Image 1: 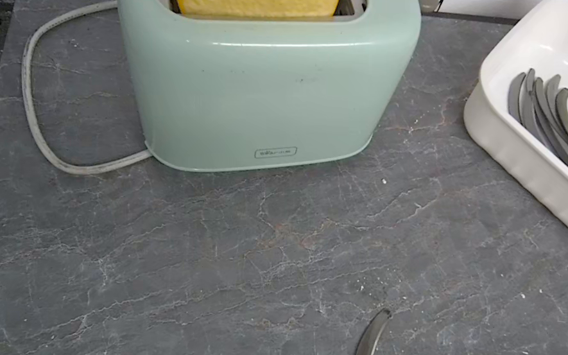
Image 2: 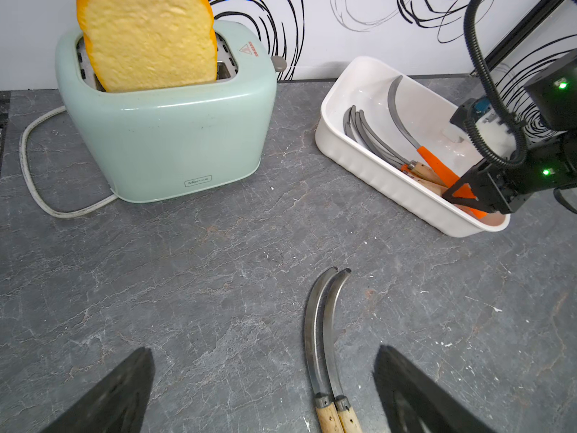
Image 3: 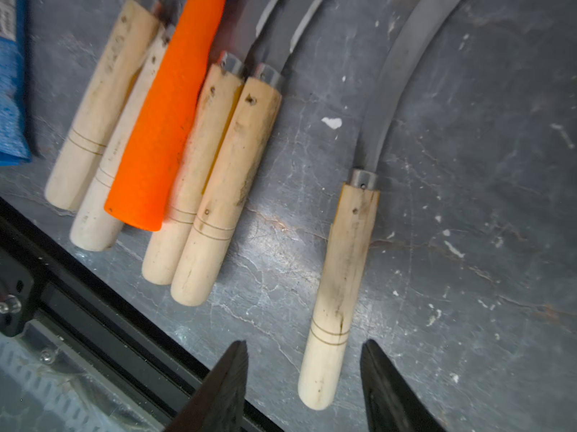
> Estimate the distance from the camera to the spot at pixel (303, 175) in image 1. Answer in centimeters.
The spot at pixel (303, 175) in image 1 sits about 43.9 centimetres away.
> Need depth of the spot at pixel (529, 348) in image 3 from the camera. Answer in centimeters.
About 13.2 centimetres from the camera.
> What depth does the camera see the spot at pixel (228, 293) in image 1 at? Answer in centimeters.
Roughly 37.6 centimetres from the viewpoint.
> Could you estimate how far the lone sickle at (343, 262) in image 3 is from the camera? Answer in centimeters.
The depth is 12.8 centimetres.
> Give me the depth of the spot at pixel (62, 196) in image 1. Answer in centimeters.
The depth is 39.6 centimetres.
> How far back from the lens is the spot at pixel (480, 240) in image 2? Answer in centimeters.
49.7 centimetres from the camera.
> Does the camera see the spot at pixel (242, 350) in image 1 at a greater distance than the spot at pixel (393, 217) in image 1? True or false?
false
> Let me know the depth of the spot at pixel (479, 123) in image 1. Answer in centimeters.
46.1 centimetres, roughly.
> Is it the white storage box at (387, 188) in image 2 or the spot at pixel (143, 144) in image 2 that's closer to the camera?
The spot at pixel (143, 144) in image 2 is closest.
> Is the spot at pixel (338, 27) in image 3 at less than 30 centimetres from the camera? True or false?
true
